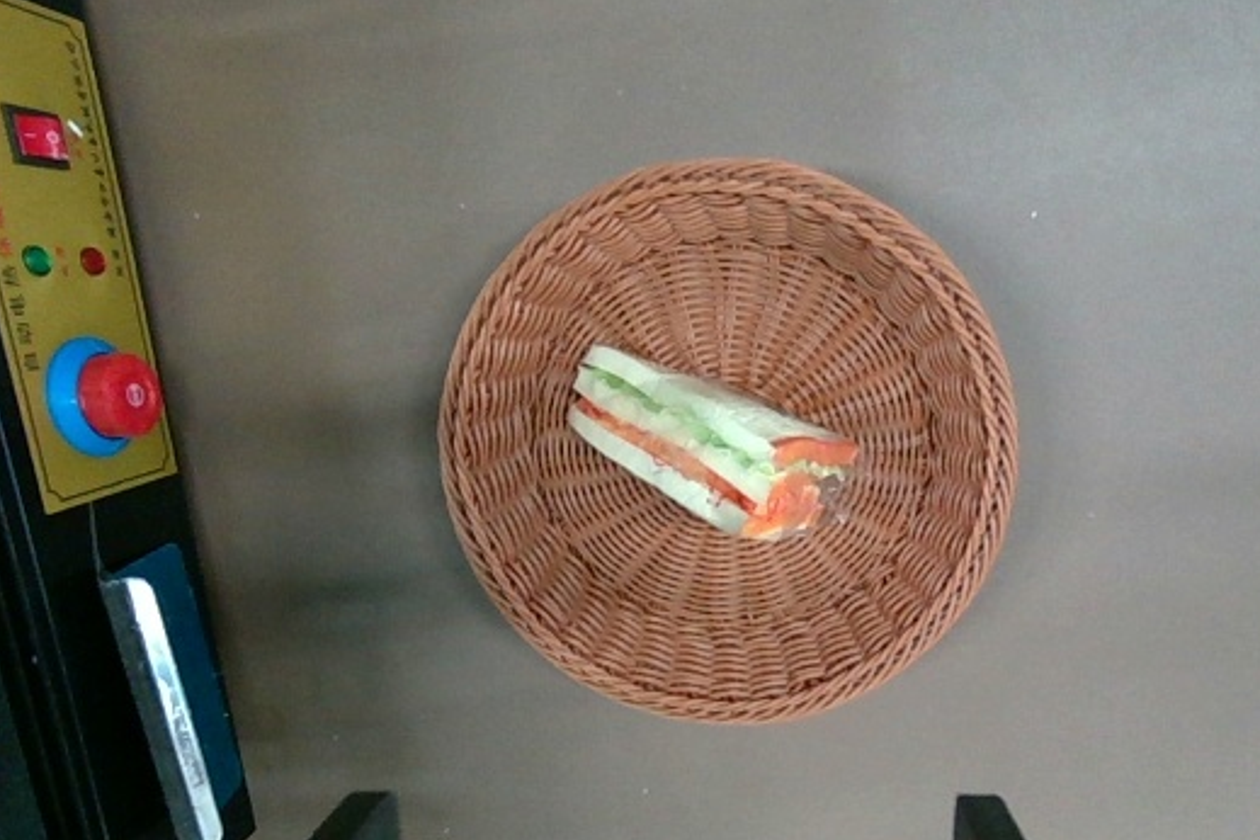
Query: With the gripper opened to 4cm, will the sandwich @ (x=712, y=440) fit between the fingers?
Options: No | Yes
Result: No
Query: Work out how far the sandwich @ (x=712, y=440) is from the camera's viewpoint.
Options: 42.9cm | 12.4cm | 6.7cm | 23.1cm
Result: 42.9cm
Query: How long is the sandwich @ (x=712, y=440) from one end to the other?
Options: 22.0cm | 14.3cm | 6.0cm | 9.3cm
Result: 14.3cm
